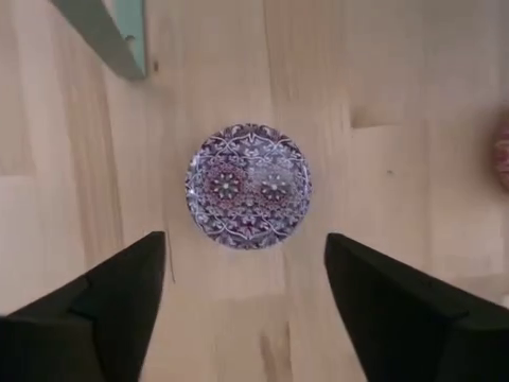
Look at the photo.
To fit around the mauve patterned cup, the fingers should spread 0.060 metres.
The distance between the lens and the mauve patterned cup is 0.162 metres.
